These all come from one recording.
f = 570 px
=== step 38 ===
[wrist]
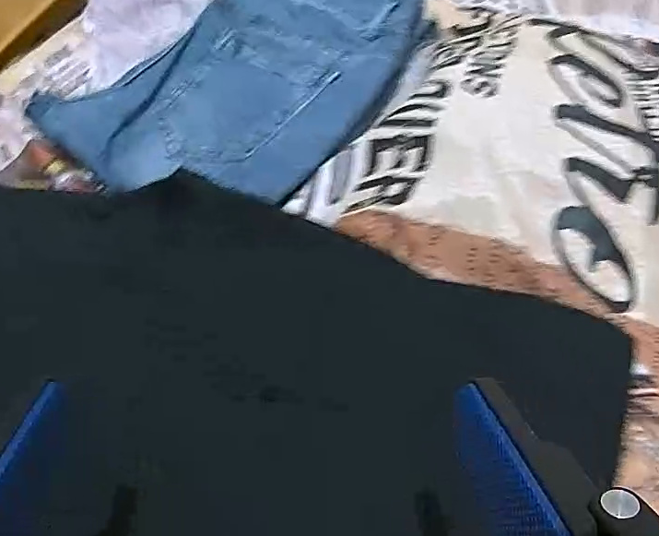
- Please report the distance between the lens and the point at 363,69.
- About 41 cm
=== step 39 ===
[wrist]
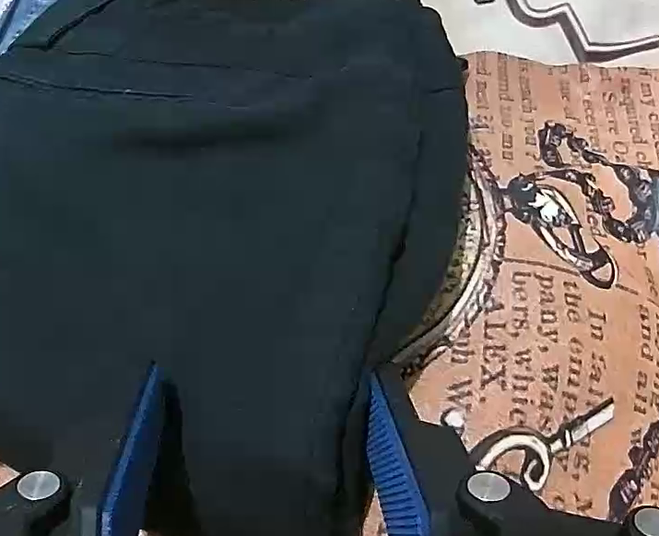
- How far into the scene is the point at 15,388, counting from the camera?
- About 12 cm
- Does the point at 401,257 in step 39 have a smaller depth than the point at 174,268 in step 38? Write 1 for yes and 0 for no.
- 1
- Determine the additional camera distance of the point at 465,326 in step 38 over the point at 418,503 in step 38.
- About 5 cm
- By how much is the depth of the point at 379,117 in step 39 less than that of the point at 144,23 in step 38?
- 31 cm
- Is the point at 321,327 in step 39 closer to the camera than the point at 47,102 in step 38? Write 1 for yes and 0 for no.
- 1
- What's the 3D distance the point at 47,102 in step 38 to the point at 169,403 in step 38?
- About 31 cm
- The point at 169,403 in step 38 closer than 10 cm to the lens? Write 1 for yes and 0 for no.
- 0
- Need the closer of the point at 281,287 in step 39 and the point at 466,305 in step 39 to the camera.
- The point at 281,287 in step 39
